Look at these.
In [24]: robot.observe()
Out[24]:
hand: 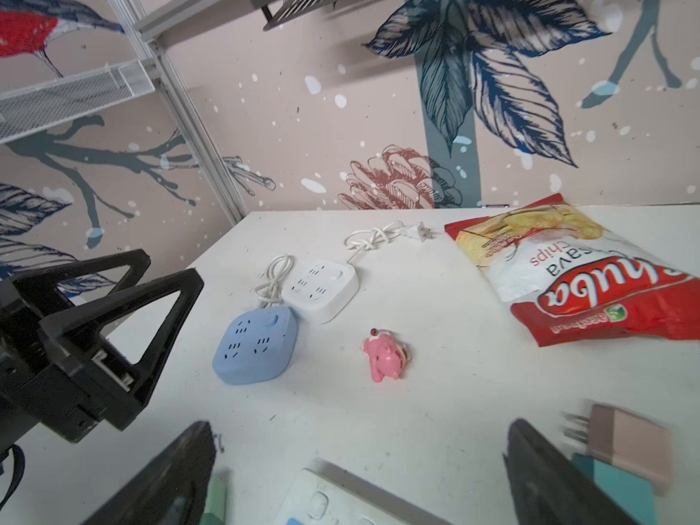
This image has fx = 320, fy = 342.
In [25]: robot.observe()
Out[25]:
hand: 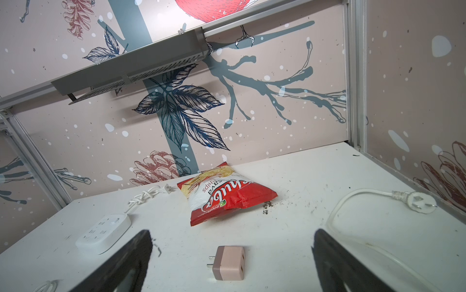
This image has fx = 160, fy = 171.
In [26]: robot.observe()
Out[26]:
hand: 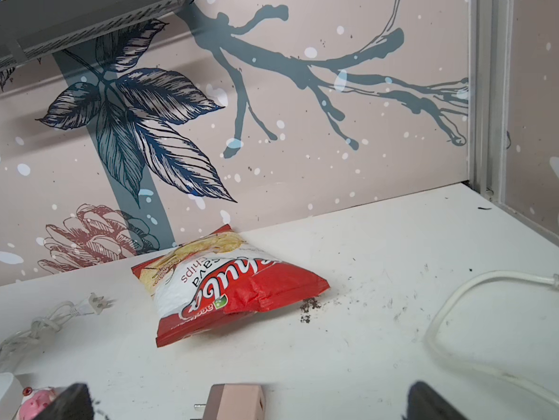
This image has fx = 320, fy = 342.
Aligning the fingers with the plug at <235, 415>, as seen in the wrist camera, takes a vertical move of 16 cm down.
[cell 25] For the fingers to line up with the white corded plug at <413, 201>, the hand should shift 31 cm to the right.
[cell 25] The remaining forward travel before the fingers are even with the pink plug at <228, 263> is 9 cm.
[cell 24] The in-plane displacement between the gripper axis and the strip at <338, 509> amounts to 1 cm to the left and 19 cm down.
